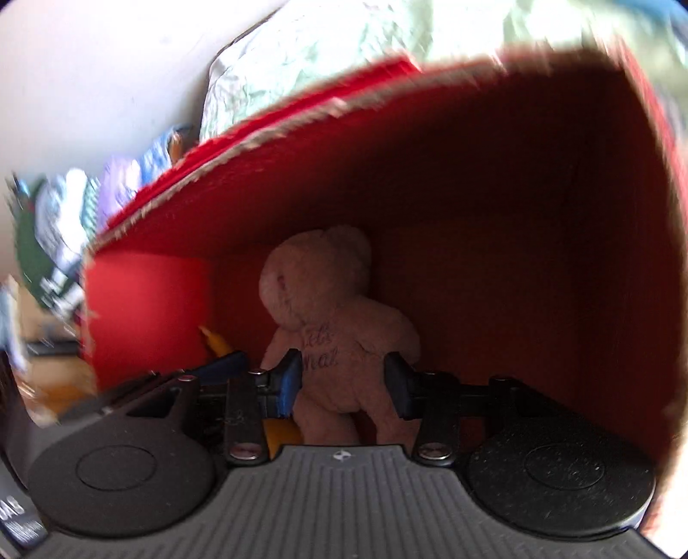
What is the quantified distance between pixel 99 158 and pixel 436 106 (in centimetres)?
76.0

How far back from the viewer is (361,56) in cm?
21.8

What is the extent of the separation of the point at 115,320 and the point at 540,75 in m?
0.274

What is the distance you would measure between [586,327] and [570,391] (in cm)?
4.1

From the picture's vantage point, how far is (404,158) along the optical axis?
0.104 metres

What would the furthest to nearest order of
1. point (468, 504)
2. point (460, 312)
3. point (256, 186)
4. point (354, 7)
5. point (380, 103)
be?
point (354, 7) > point (460, 312) > point (256, 186) > point (380, 103) > point (468, 504)

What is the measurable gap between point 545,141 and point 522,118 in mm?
18

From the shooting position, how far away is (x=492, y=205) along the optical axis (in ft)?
0.498

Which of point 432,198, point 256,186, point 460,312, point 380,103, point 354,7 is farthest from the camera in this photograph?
point 354,7

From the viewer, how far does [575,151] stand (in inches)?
3.37

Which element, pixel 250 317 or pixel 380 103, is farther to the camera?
pixel 250 317

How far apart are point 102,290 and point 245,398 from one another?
0.630ft

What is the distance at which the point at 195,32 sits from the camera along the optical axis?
29.9cm

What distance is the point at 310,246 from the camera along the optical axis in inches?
6.95

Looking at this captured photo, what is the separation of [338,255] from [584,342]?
14.1 cm

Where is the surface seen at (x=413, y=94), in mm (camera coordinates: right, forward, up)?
(17, 68, 45)

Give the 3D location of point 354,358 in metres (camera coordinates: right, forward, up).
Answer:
(0.006, 0.163, -0.041)

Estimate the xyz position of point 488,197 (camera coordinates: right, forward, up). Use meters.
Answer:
(0.070, 0.140, 0.040)

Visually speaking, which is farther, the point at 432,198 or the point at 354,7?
the point at 354,7

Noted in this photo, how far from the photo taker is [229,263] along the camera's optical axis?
273 millimetres

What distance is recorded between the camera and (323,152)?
9.8 centimetres

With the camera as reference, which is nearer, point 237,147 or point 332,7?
point 237,147

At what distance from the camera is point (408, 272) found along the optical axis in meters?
0.189
